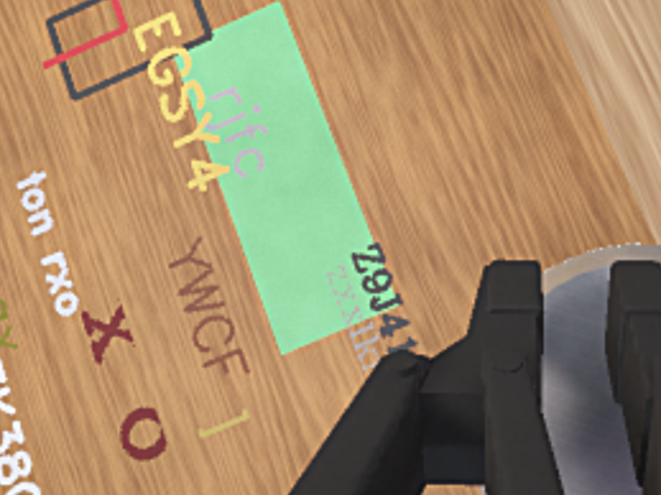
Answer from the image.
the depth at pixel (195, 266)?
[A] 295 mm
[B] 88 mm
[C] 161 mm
A
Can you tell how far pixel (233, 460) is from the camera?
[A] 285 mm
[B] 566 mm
A
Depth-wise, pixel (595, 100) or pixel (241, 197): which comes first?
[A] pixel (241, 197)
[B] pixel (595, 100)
B
